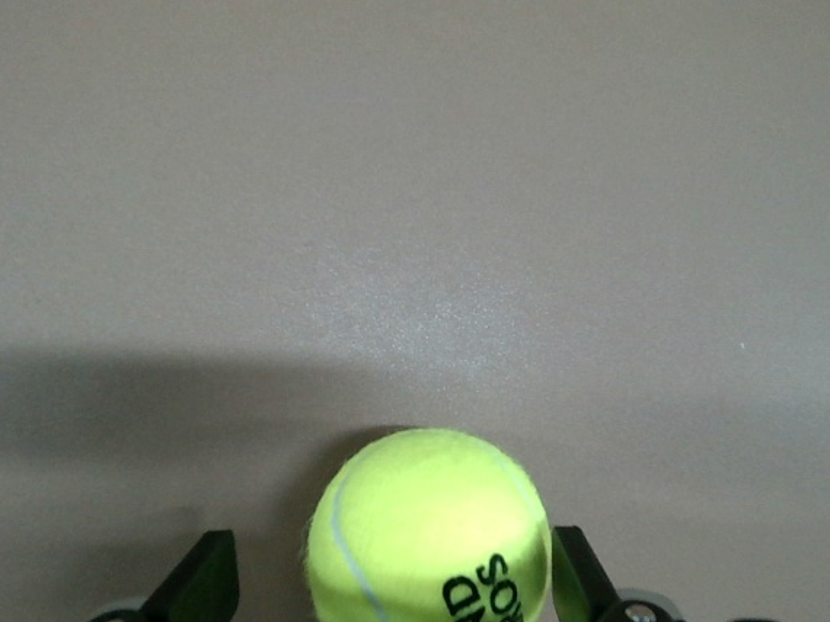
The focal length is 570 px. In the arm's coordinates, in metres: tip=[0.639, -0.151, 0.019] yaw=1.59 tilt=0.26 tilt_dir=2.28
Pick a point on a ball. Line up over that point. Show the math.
Ball: pixel (430, 568)
Where the gripper would land: (395, 557)
Offset right in the picture ~ 0.002 m
Offset up in the picture ~ 0.009 m
Picture right, in the arm's axes = (cos(yaw), sin(yaw)) = (cos(1.59), sin(1.59)) = (-0.019, 1.000)
Picture up, in the arm's axes = (-sin(yaw), cos(yaw)) = (-1.000, -0.019)
Move = offset right * picture right + offset up * picture up = 0.002 * (-0.019, 1.000) + 0.009 * (-1.000, -0.019) = (-0.009, 0.002) m
Target = tip + move = (0.639, -0.151) + (-0.009, 0.002) = (0.630, -0.149) m
Length of the move = sqrt((-0.009)**2 + 0.002**2) = 0.009 m
Lined up before the move (within 0.02 m)? 0.009 < 0.02, so yes
